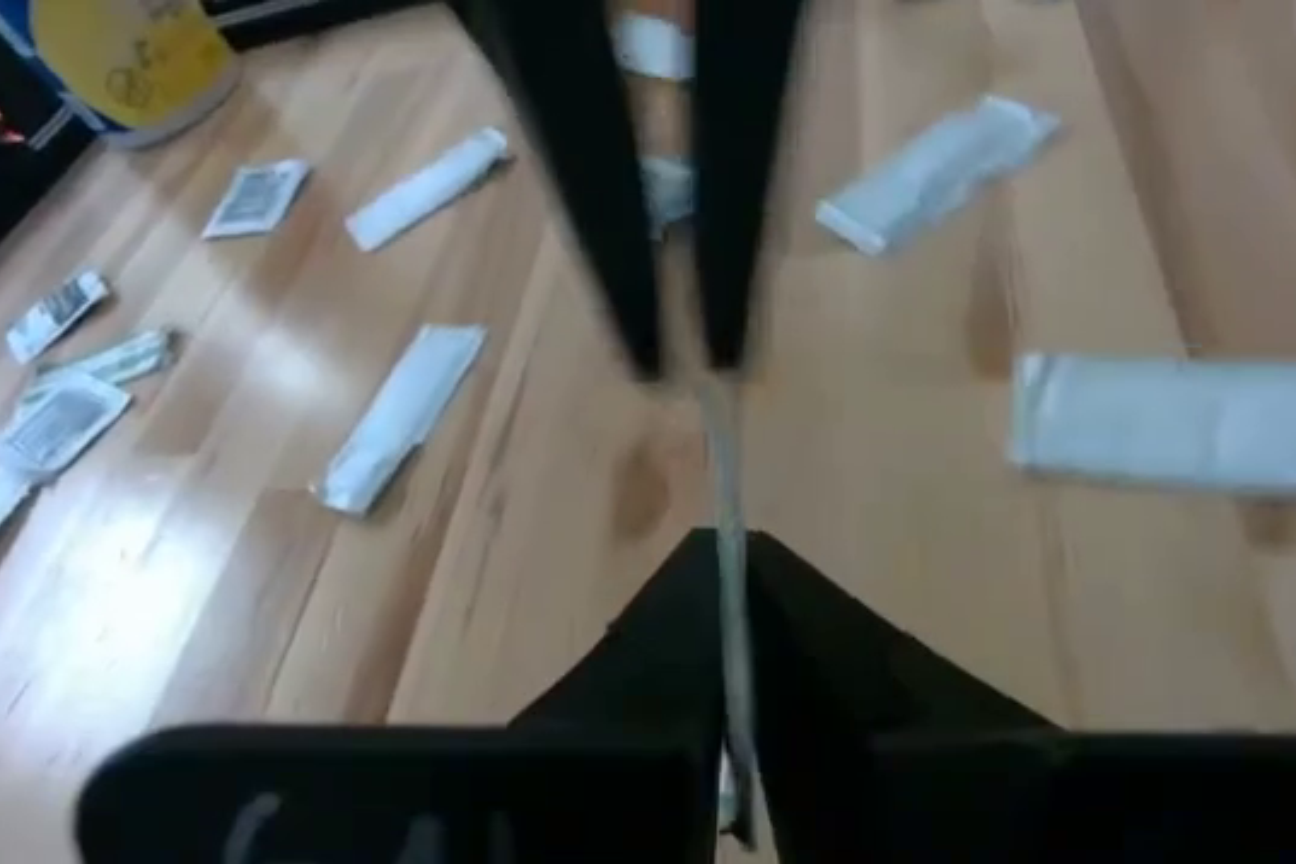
Suppose the planner flips the frame vertically. Which side, right or left, holds the white rectangular packet @ <1232, 425>? Return JSON.
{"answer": "right"}
In a vertically flipped version of this photo, is the white strip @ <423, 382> on the right or left? Return JSON.
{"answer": "left"}
Asked which side of the white strip the white rectangular packet @ <1232, 425> is on, which answer would be a lie, right or left? Return JSON.
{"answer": "left"}
Under the rule 'ignore the thin white packet @ <985, 141> unless it is the nearer of it and the white rectangular packet @ <1232, 425> to the lens', is the thin white packet @ <985, 141> ignored? Return JSON.
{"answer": "yes"}
If a lamp at the camera lit two equally pale objects, which would get less light, the white rectangular packet @ <1232, 425> or the white strip? Return JSON.
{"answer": "the white strip"}
